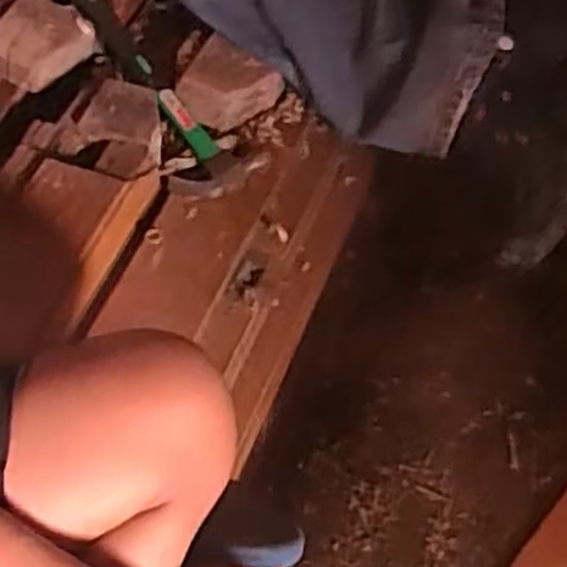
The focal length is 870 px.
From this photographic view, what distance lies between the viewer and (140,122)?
2.684 feet

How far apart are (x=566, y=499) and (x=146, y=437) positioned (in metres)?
0.321

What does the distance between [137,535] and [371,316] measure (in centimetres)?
70.5

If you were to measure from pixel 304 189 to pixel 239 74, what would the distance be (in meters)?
0.130

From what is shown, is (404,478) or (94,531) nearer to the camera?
(94,531)

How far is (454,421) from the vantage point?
1089 mm

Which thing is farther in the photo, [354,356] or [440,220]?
[440,220]

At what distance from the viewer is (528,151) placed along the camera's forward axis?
2.539ft

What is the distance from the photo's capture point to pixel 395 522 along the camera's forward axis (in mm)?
1011

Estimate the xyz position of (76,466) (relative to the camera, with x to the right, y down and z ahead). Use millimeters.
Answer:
(-116, 102, 471)

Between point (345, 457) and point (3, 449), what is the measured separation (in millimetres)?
642

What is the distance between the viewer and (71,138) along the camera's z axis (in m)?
0.817

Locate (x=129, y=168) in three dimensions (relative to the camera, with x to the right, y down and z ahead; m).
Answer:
(-0.139, -0.103, 0.777)

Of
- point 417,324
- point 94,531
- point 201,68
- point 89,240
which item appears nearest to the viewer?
point 94,531

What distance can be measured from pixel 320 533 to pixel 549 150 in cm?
49.1

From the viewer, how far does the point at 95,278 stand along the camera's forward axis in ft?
2.480

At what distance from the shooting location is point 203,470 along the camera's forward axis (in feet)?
1.649

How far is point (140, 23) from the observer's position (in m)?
0.959

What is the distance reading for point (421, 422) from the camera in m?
1.086

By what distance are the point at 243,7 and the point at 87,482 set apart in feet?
1.815

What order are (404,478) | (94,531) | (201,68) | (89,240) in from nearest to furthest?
(94,531), (89,240), (201,68), (404,478)

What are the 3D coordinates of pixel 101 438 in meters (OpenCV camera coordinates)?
(-0.102, 0.087, 0.478)

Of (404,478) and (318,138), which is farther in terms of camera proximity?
(404,478)
